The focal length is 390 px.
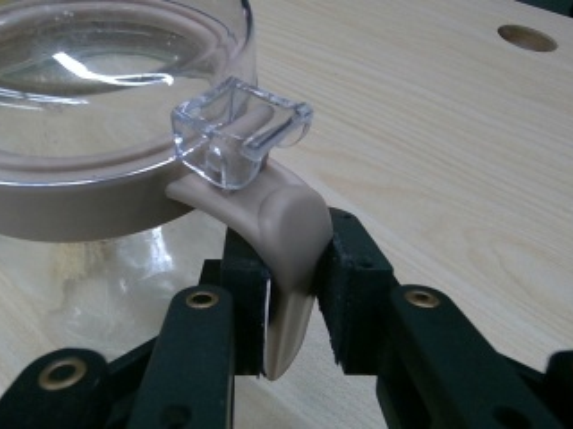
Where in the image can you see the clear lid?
(68, 99)

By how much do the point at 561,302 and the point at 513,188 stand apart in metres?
0.070

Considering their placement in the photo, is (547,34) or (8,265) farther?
(547,34)

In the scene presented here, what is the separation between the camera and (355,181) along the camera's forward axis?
0.210 m

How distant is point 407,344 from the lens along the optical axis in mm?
62

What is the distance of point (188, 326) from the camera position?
0.200 ft

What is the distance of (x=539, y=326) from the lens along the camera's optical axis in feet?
0.557

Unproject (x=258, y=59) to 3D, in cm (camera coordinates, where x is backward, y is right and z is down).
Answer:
(-27.7, -2.0, -11.1)

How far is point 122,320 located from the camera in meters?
0.133

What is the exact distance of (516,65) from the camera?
321 millimetres

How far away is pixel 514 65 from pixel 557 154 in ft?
0.355

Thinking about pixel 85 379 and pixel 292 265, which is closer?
pixel 85 379

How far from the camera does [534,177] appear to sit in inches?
9.16

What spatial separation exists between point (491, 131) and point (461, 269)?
0.119 metres

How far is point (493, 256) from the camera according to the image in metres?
0.191

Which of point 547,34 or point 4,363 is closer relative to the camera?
point 4,363

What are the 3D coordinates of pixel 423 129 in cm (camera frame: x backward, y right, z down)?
(-24.9, 8.4, -5.3)

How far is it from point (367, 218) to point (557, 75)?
23.7 cm

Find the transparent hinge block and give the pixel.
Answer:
(239, 129)
